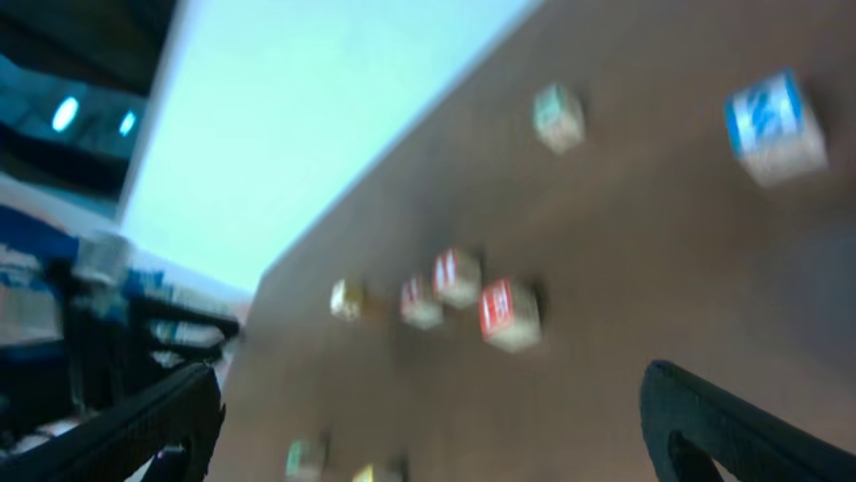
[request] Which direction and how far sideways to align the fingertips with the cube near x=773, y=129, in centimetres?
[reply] right: 16.7 centimetres
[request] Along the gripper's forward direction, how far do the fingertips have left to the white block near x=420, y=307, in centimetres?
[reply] 26.0 centimetres
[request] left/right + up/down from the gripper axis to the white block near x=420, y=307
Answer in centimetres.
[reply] left: 0.5 centimetres, down: 14.8 centimetres
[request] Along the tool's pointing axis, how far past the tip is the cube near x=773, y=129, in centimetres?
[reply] 13.9 centimetres
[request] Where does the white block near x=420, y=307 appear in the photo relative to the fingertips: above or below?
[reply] above
